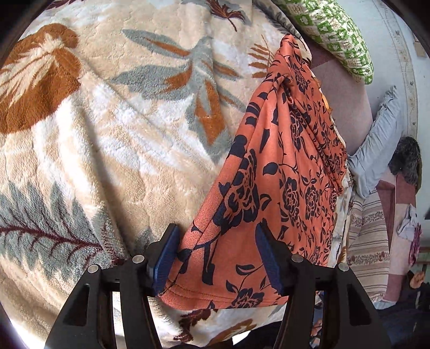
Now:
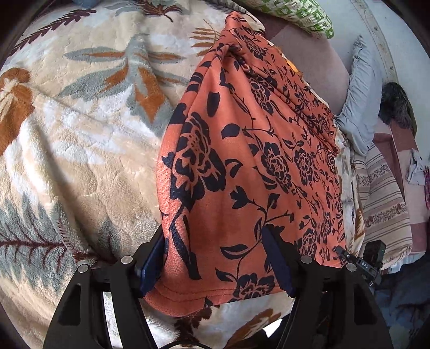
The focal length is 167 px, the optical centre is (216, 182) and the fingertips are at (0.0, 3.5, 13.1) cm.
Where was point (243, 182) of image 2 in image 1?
[267, 215]
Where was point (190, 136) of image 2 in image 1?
[246, 173]
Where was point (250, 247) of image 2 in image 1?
[256, 268]
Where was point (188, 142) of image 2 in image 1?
[243, 179]
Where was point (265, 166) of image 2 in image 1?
[284, 200]
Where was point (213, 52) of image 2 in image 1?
[271, 82]
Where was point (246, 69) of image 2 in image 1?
[290, 102]
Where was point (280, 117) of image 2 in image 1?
[305, 154]
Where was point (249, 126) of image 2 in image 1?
[280, 161]
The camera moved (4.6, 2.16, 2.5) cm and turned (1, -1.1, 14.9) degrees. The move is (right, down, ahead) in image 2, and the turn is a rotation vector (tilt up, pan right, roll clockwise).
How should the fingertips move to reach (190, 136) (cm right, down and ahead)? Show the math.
Match in image 1: (246, 173)
Lens distortion: small
Corrected for the turn = (246, 173) rotated by (-1, 1.1, -14.9) degrees = (246, 168)
Disparity in x = 246 − 190 = 56 px
Pixels from centre = 246 − 216 = 30 px
Depth = (focal length × move right − pixels from centre × move ahead) / disparity = (167 × 4.6 − 30 × 2.5) / 56 = (768.2 − 75) / 56 = 693.2 / 56 = 12.4 cm
Right of the camera ≈ -2.0 cm
Down from the camera ≈ -3.6 cm
Offset = (right, down, depth) − fingertips = (-2.0, -3.6, 12.4) − (0.0, 3.5, 13.1) = (-2.0, -7.1, -0.7) cm
If I closed now, would that point be between the fingertips? no
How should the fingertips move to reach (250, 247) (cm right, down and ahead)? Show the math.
Match in image 1: (256, 268)
Lens distortion: too large to triangulate
Depth by eye ≈ 14.0 cm
Right of the camera ≈ 3.0 cm
Down from the camera ≈ 5.8 cm
Offset = (right, down, depth) − fingertips = (3.0, 5.8, 14.0) − (0.0, 3.5, 13.1) = (3.0, 2.3, 0.9) cm
If I closed now, would that point be between the fingertips? no
